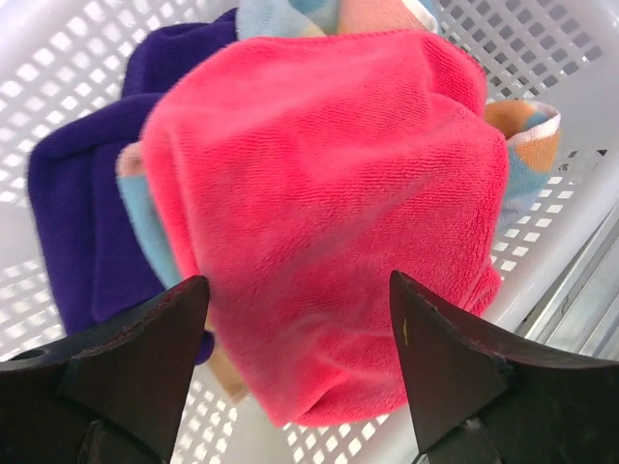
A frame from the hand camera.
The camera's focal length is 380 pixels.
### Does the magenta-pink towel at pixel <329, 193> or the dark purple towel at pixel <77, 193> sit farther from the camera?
dark purple towel

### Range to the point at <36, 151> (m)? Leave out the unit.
0.165

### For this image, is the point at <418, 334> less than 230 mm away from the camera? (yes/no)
Yes

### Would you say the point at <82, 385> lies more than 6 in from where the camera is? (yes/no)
No

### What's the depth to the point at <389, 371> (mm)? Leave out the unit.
175

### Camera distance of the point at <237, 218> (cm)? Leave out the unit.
13.5

